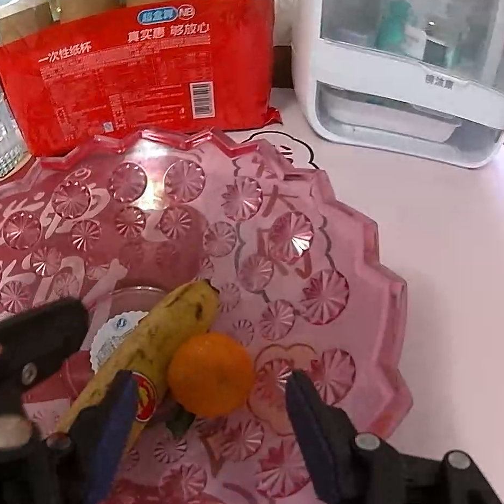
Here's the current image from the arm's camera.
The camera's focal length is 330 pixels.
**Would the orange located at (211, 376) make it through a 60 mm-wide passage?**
Yes.

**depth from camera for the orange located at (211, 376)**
Approx. 5.7 in.

